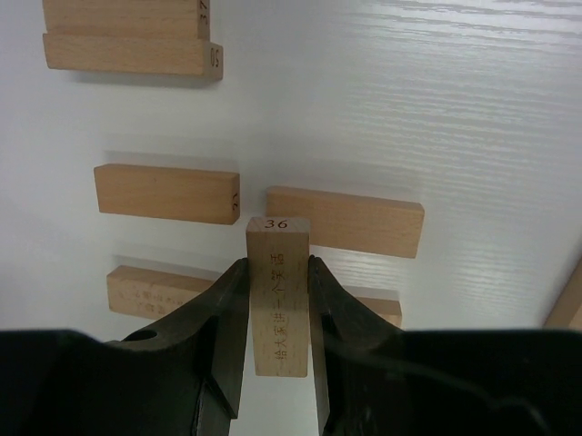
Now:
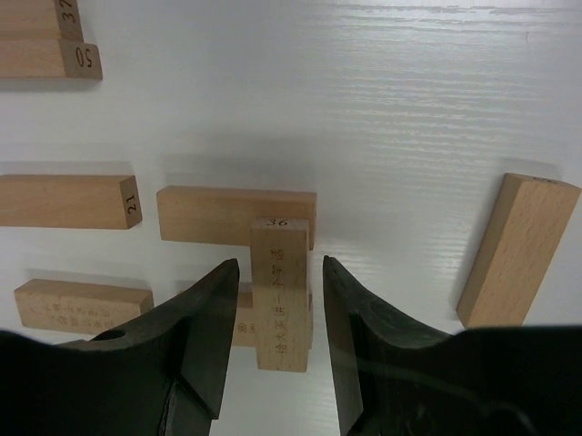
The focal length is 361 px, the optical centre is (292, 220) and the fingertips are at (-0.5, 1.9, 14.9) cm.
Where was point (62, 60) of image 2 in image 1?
[202, 60]
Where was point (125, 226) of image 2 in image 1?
[230, 222]
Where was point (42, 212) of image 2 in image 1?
[149, 202]
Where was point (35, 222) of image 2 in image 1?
[140, 211]
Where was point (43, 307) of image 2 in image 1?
[133, 293]
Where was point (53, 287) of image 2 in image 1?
[145, 275]
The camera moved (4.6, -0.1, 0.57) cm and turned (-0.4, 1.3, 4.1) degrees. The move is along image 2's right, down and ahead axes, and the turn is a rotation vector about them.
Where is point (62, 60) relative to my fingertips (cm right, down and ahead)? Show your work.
In image 1: (202, 60)
Lens distortion: small
With the camera's turn undone = (202, 60) rotated by (0.4, -1.3, -4.1) degrees = (182, 63)
Disparity in x = 182 - 62 = 120 px
Pixels from centre = 182 - 292 = -110 px
Depth = (focal length × move right - pixels from centre × move ahead) / disparity = (361 × 4.6 - (-110) × 0.57) / 120 = (1660.6 - (-62.7)) / 120 = 1723.3 / 120 = 14.4 cm
Right of the camera ≈ -9.4 cm
Down from the camera ≈ -6.5 cm
Offset = (right, down, depth) - fingertips = (-9.4, -6.5, 14.4) - (-0.5, 1.9, 14.9) = (-8.9, -8.4, -0.5) cm
Between the fingers? no
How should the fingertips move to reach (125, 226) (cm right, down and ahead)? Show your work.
In image 1: (230, 222)
Lens distortion: small
With the camera's turn undone = (230, 222) rotated by (0.4, -1.3, -4.1) degrees = (222, 224)
Disparity in x = 222 - 125 = 97 px
Pixels from centre = 222 - 292 = -70 px
Depth = (focal length × move right - pixels from centre × move ahead) / disparity = (361 × 4.6 - (-70) × 0.57) / 97 = (1660.6 - (-39.9)) / 97 = 1700.5 / 97 = 17.5 cm
Right of the camera = (x - centre x) × depth / focal length = (125 - 292) × 17.5 / 361 = -8.1 cm
Down from the camera = (y - centre y) × depth / focal length = (226 - 220) × 17.5 / 361 = 0.3 cm
Offset = (right, down, depth) - fingertips = (-8.1, 0.3, 17.5) - (-0.5, 1.9, 14.9) = (-7.6, -1.6, 2.6) cm
Between the fingers? no
